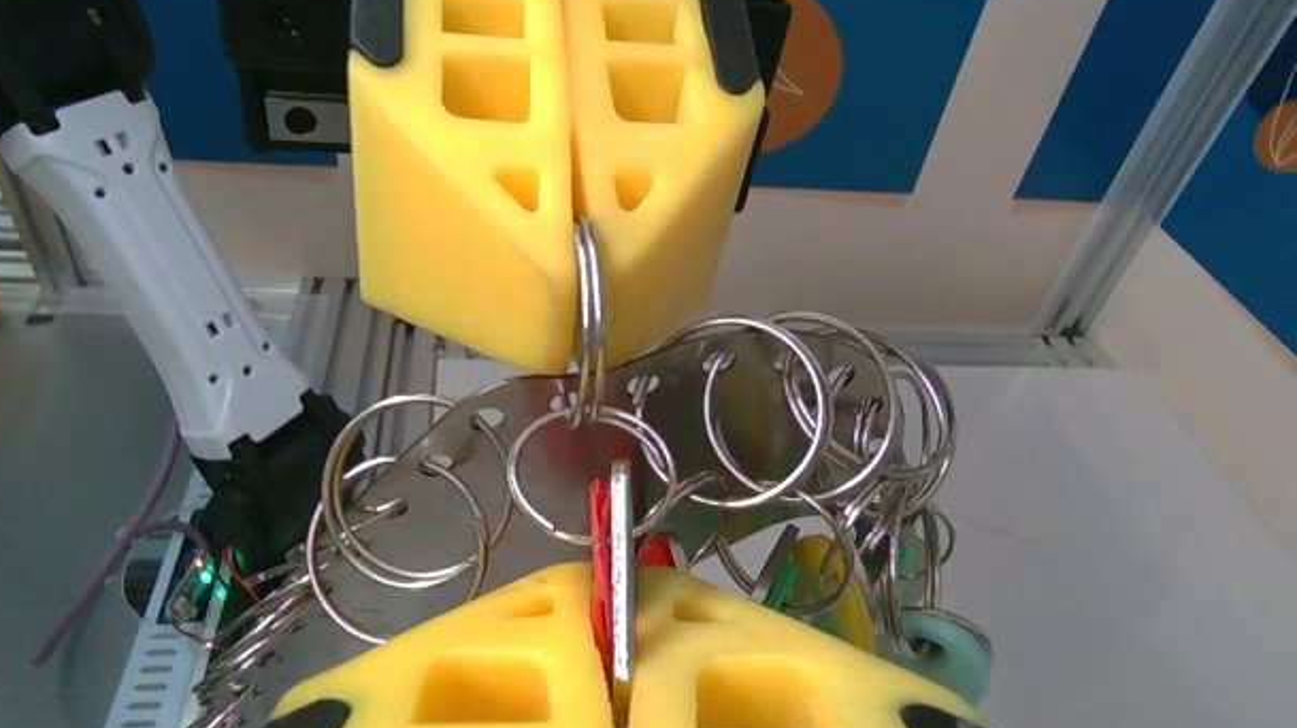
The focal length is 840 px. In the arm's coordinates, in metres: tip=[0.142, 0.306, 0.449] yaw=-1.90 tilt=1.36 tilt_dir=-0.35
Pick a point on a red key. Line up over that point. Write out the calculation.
Red key: pixel (618, 546)
Where the gripper would land: (623, 609)
Error right in the picture ≈ -0.003 m
Error up in the picture ≈ -0.006 m, ignoring height (the point only appears above the landing spot because of the viewpoint)
Picture right, in the arm's axes = (cos(yaw), sin(yaw)) = (cos(-1.90), sin(-1.90)) = (-0.323, -0.946)
Picture up, in the arm's axes = (-sin(yaw), cos(yaw)) = (0.946, -0.323)
Move = error right * picture right + error up * picture up = -0.003 * (-0.323, -0.946) + (-0.006) * (0.946, -0.323) = (-0.005, 0.005) m
Target = tip + move = (0.142, 0.306) + (-0.005, 0.005) = (0.137, 0.311) m
Length of the move = sqrt((-0.005)^2 + 0.005^2) = 0.007 m
Lined up already (within 0.02 m)? 0.007 < 0.02, so yes
